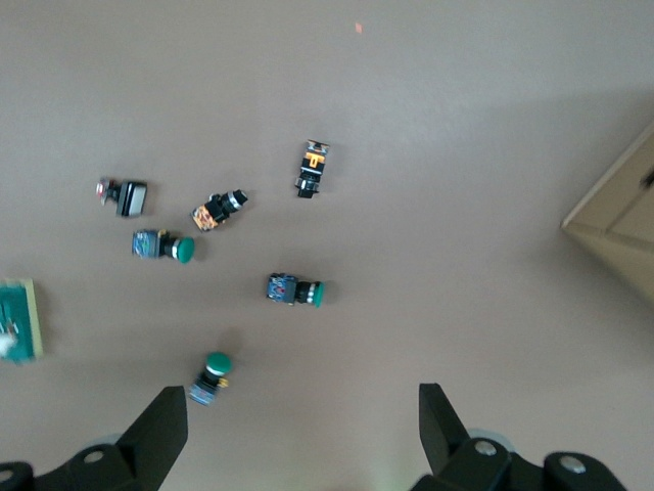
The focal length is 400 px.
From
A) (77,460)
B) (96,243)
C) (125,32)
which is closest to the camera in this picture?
(77,460)

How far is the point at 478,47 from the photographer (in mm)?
512

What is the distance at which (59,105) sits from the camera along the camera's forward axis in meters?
0.54

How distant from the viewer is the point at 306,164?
51.6cm

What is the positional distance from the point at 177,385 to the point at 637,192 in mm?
692

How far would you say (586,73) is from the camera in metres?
0.51

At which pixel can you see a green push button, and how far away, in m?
[209, 372], 0.595 m

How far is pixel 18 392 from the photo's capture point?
642 mm

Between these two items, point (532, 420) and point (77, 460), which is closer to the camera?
point (77, 460)

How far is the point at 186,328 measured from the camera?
0.61m

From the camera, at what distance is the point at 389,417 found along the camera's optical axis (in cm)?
63.1

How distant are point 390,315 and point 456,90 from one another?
12.91 inches

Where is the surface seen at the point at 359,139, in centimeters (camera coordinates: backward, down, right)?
(-54.1, -14.7, 4.1)

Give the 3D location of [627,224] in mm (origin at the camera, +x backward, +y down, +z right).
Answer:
(-442, -26, 337)

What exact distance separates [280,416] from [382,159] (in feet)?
1.42

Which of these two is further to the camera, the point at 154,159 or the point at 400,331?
the point at 400,331

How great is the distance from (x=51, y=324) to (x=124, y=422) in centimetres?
19.7

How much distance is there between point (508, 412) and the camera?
2.042ft
